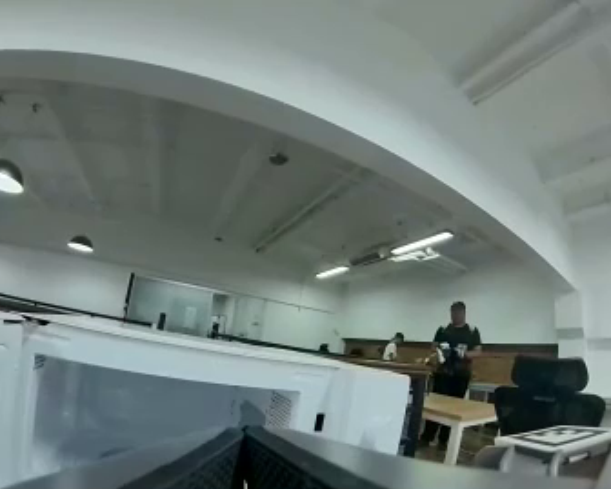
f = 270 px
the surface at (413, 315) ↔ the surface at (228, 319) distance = 11.5 feet.
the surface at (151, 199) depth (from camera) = 13.6 feet.
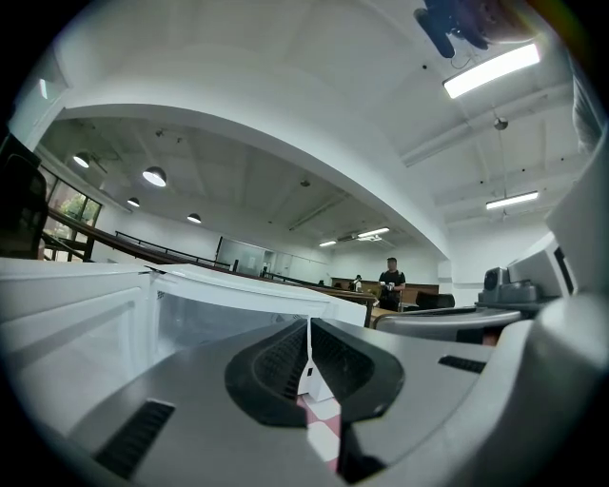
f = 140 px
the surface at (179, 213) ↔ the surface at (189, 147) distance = 8.8 feet.
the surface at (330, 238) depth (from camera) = 18.8 feet.
